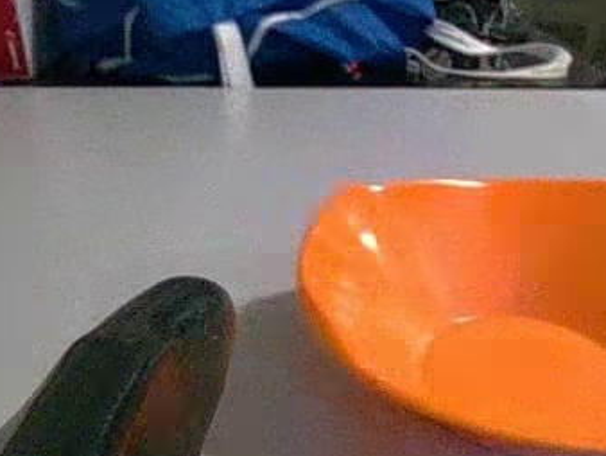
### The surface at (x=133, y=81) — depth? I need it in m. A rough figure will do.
0.75 meters

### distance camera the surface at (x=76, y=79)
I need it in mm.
752 millimeters

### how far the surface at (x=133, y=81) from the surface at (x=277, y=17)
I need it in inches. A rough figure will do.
6 inches

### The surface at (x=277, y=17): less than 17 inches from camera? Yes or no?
no

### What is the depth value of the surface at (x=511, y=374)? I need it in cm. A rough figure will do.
30 centimeters

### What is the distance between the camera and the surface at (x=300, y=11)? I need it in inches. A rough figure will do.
28 inches

